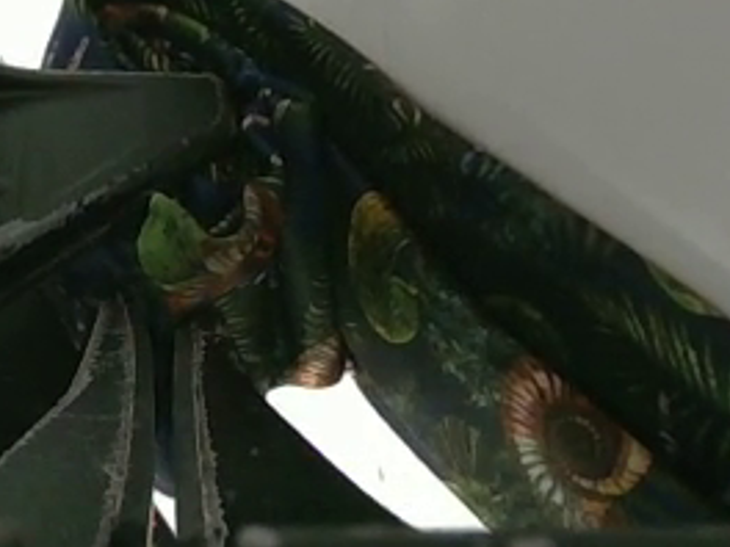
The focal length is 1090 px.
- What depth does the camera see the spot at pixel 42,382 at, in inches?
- Roughly 6.3 in.
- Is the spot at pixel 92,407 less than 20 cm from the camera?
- Yes.
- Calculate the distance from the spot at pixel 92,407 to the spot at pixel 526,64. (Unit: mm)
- 56 mm or so.
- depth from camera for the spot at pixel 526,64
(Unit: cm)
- It's 11.3 cm away.
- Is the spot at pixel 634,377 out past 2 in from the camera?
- Yes.
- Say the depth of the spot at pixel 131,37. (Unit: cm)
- Roughly 16.9 cm from the viewpoint.
